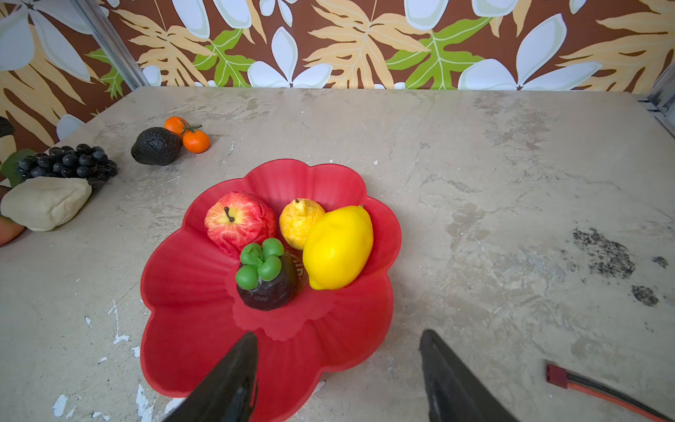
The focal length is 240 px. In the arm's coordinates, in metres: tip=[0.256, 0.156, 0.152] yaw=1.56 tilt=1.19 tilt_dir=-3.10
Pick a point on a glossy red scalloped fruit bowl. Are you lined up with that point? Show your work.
Glossy red scalloped fruit bowl: pixel (190, 292)
Where the gripper would land, going straight down: (355, 391)
Error right in the image ≈ -0.166 m
Error up in the image ≈ 0.079 m
Image right, in the arm's axes = (cos(yaw), sin(yaw)) = (cos(1.56), sin(1.56)) = (0.011, 1.000)
Image up, in the arm's axes = (-sin(yaw), cos(yaw)) = (-1.000, 0.011)
Move = error right × image right + error up × image up = -0.166 × (0.011, 1.000) + 0.079 × (-1.000, 0.011) = (-0.081, -0.165) m
Target = tip + move = (0.256, 0.156) + (-0.081, -0.165) = (0.175, -0.009) m
Length of the move = √((-0.081)² + (-0.165)²) = 0.184 m
Lined up (within 0.02 m)? 0.184 ≥ 0.02, so no
